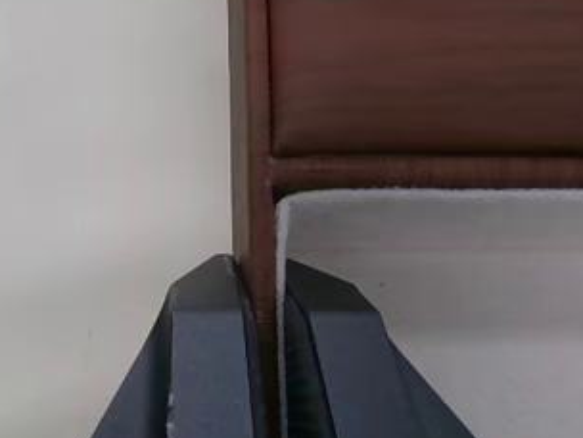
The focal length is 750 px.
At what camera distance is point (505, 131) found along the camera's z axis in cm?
8.9

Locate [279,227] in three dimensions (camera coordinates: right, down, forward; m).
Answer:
(-0.002, 0.001, 0.087)

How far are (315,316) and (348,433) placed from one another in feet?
0.056

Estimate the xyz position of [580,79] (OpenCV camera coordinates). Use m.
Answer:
(0.034, -0.016, 0.094)

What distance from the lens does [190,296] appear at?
8.1 cm

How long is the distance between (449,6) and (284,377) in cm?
4.9

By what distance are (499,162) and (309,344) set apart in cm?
3.2

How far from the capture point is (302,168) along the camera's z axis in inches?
3.25

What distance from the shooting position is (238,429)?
0.062m

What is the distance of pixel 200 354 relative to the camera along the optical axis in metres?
0.069

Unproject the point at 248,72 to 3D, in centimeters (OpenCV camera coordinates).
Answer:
(-0.5, -1.7, 8.8)

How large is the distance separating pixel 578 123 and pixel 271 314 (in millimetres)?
42

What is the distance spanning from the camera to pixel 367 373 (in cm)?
7.1

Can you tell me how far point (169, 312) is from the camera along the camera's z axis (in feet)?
0.251

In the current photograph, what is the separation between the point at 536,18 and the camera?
95mm

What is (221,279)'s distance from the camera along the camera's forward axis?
89 millimetres
